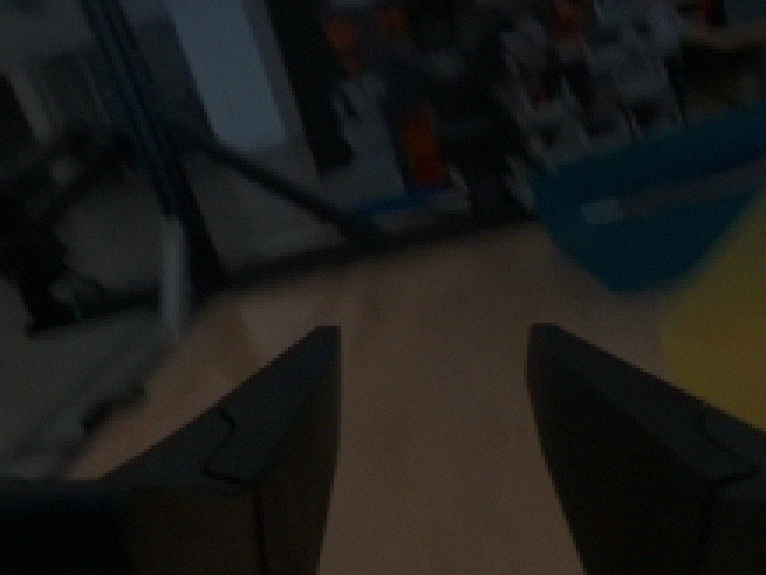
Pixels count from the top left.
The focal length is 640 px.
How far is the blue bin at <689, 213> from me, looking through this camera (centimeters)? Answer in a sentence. Seen from the camera, the blue bin at <689, 213> lies at a depth of 48.4 cm.
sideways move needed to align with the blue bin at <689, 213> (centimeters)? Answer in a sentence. The sideways correction needed to align the end effector with the blue bin at <689, 213> is 23.0 cm to the right.
